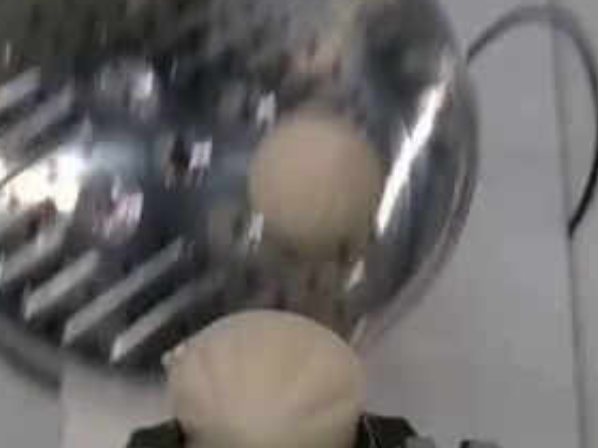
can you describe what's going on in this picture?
it's a blurry close-up with a big, shiny, rounded metal object filling the upper left, full of reflections of lights. a pale, rounded item sits at the bottom near some dark parts. the surface around it is whitish, and a dark cord-like thing curves down on the right.
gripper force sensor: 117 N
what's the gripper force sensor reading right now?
it's reading 117 N.
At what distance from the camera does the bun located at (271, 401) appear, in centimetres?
approx. 21.9 cm
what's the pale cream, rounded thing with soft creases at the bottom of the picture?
it looks like a bun.
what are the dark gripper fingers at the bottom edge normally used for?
they're used for grabbing and holding things so the robot can move them.
